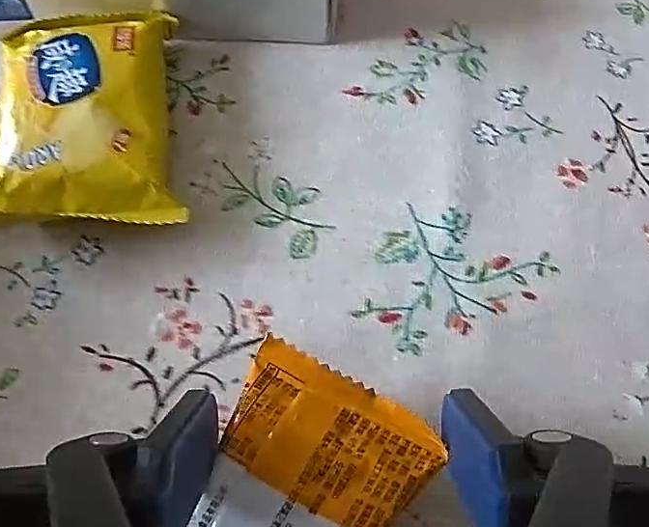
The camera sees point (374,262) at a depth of 198 millimetres.
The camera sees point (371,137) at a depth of 219 millimetres.
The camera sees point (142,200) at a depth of 192 millimetres.
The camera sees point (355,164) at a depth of 215 millimetres.
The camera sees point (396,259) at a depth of 199 millimetres.
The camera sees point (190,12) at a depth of 229 millimetres.
